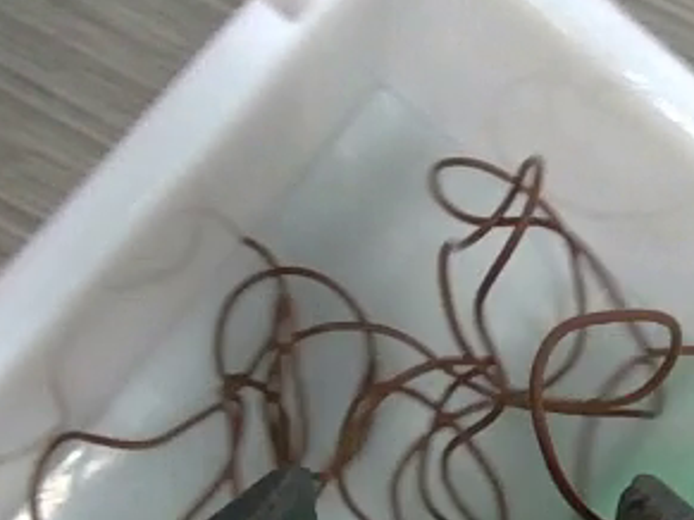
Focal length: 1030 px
**Question:** What's the distance from my viewpoint to pixel (573, 282)? Measure in cm. Reply in plain English.
**Answer:** From where the picture was taken, pixel (573, 282) is about 23.0cm away.

**Question:** Less than 46cm between the lens and pixel (444, 201)? True or false?
**Answer:** True.

**Question:** Tell me how far into the scene pixel (234, 34) sits, measured from the camera. Measure in cm. Reply in plain English.
**Answer:** Pixel (234, 34) sits 17.0cm from the camera.

**Question:** Along the viewing direction, how far away is pixel (595, 318)? Measure in cm. Reply in plain English.
**Answer:** Looking through the camera, pixel (595, 318) is about 22.9cm away.

**Question:** Length of the straight line joining pixel (444, 201) and pixel (60, 141)? Measure in cm. Reply in plain English.
**Answer:** The direct distance between pixel (444, 201) and pixel (60, 141) works out to 8.6cm.

